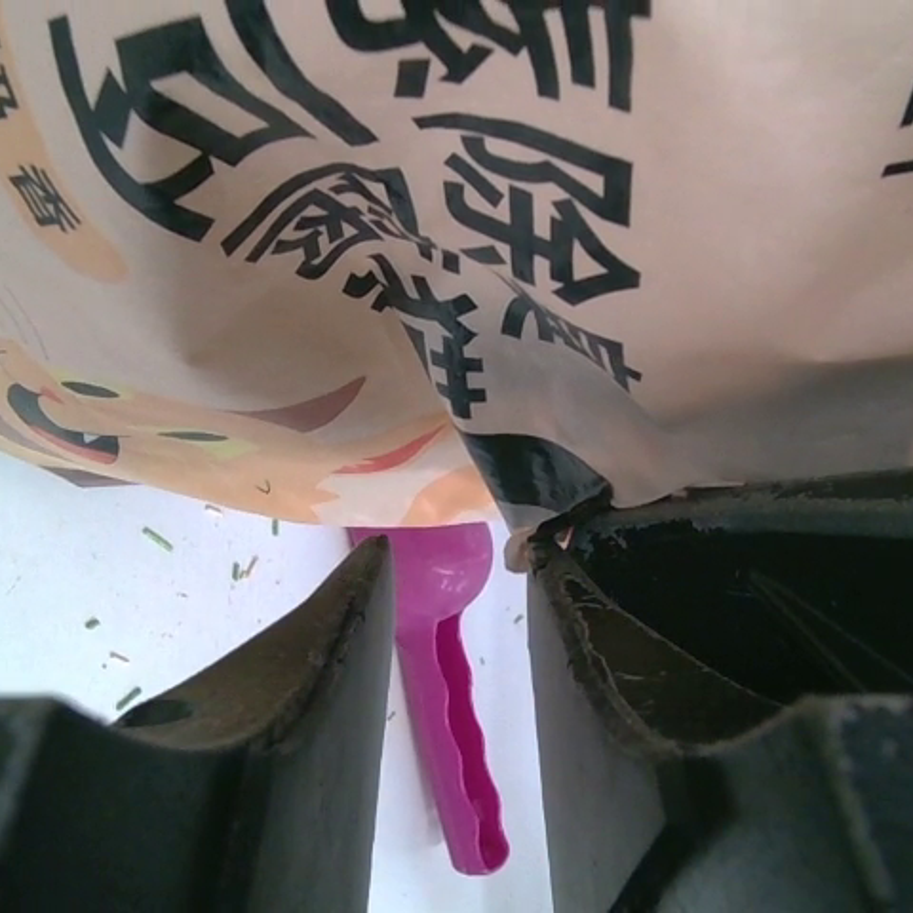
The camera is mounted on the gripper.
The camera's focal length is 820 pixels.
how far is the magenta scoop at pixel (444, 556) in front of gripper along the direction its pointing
10 cm more.
